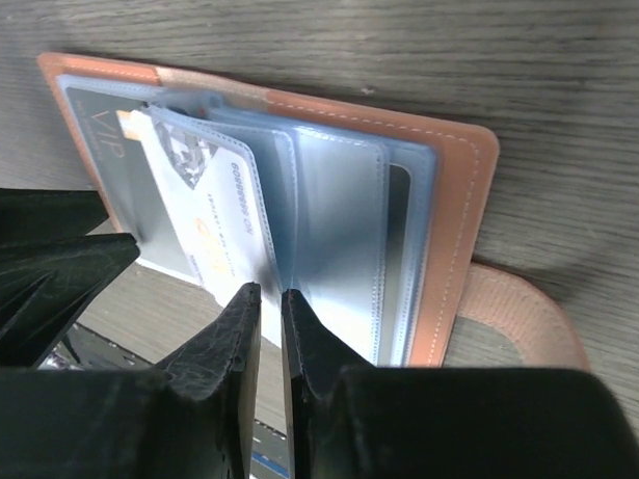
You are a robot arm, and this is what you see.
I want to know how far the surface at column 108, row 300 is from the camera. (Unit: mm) That's 304 mm.
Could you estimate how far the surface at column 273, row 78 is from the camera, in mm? 121 mm.
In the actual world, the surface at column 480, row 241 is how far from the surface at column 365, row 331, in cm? About 4.9 cm.
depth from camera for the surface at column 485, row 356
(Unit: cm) Its depth is about 14.7 cm.
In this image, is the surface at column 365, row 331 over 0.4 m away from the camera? nope
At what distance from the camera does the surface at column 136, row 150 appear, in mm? Approximately 155 mm.
